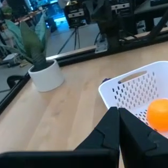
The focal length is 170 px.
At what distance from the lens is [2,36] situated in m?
4.094

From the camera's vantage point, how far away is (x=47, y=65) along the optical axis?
0.584 m

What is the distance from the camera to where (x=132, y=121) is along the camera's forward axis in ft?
0.267

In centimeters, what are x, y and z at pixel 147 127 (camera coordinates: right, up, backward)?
(2.8, -1.9, -7.3)

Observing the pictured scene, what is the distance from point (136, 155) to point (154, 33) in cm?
65.2

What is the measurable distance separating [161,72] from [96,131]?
0.965ft

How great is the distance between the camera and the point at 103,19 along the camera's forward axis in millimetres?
452

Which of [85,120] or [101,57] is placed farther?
[101,57]

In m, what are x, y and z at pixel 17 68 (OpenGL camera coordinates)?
(-1.426, 0.324, -3.955)

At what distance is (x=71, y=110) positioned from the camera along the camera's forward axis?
44.2cm

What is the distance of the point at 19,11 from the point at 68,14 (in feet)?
15.213

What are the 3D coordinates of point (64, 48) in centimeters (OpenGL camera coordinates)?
(-38.7, 71.2, -358.4)

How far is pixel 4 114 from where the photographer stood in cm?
53.7

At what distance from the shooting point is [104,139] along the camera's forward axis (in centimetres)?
6.5

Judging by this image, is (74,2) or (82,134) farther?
(74,2)

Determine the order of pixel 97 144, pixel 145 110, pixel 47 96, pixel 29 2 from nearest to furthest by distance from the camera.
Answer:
pixel 97 144
pixel 145 110
pixel 47 96
pixel 29 2

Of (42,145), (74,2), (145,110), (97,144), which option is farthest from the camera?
(74,2)

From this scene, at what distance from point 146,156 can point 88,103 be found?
1.276 ft

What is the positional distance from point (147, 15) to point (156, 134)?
98.9 cm

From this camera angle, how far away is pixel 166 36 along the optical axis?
615 millimetres

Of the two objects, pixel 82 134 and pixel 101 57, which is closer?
pixel 82 134

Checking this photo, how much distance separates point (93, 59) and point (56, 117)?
1.075 ft

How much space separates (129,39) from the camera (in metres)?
0.702
